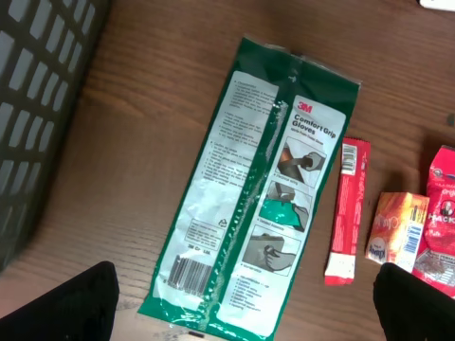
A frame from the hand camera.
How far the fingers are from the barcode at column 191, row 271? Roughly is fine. about 22 cm
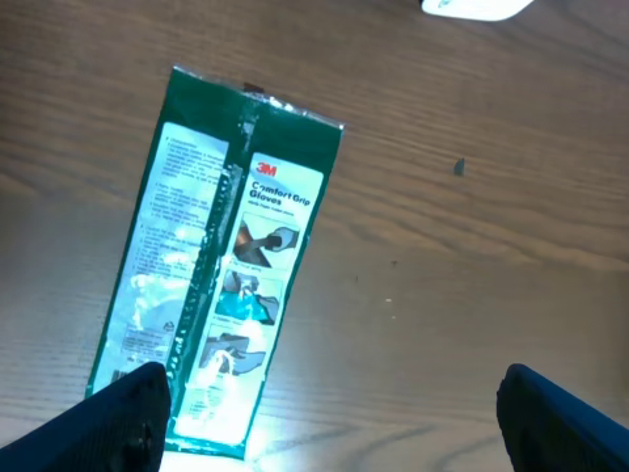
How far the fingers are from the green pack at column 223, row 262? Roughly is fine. about 26 cm
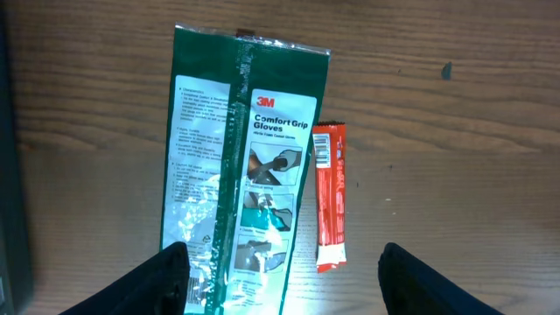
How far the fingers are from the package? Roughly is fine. about 18 cm
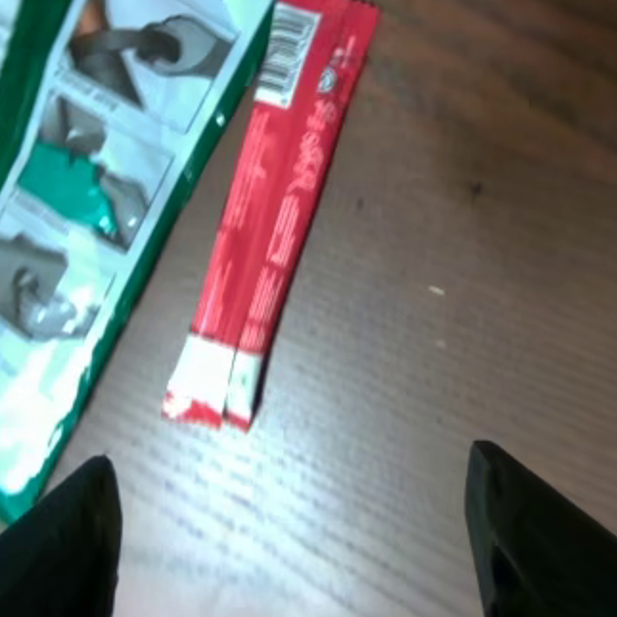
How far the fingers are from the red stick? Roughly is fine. about 13 cm
